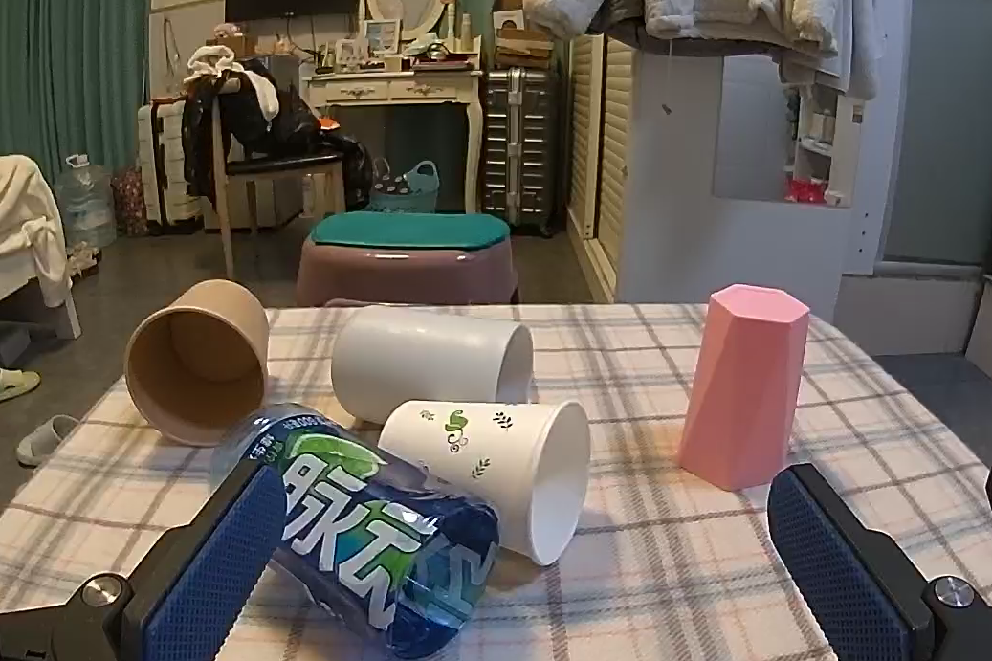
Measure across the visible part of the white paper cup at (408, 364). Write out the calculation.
Actual span ≈ 11.9 cm
Opposite edges: (331, 364), (532, 364)
Span in pixels = 532 − 331 = 201 px
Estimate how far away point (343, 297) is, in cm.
83.3
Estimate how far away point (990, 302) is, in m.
1.416
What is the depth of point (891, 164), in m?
1.340
